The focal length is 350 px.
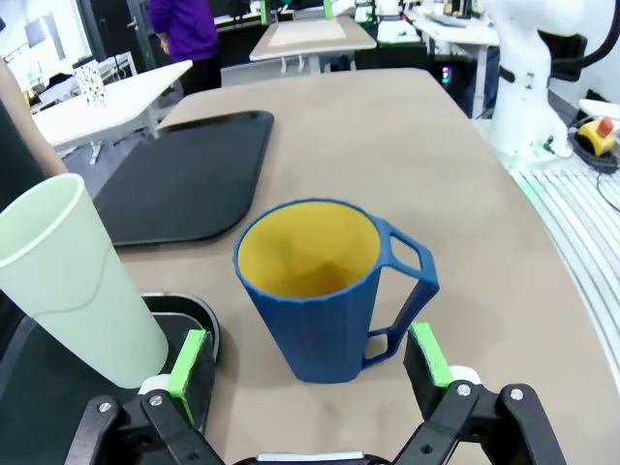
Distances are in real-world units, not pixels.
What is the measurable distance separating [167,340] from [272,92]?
1.966 ft

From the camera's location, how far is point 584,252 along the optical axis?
0.453 meters

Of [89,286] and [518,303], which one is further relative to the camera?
[518,303]

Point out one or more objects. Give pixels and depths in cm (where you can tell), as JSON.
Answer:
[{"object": "dark blue mug", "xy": [325, 292]}, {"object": "pale mint-green tumbler", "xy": [78, 281], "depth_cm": 17.1}]

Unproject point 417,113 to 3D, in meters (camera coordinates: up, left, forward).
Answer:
(0.213, -0.184, 0.553)

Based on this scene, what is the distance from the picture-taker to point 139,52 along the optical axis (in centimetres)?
416.2

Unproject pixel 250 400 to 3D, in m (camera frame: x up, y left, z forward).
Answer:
(-0.119, 0.043, 0.237)

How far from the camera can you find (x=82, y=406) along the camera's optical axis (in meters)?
0.232

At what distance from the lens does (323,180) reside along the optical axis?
43.3 cm

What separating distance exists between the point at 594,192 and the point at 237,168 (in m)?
0.701

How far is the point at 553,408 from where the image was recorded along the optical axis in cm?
19.0

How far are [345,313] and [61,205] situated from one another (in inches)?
7.95

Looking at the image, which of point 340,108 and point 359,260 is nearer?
point 359,260

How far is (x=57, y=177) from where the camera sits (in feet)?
0.637

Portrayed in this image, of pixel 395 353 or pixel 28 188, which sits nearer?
pixel 395 353

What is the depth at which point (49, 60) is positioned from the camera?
9.358 ft

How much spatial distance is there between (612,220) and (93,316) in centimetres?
78.8

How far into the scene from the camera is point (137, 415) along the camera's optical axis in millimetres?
86
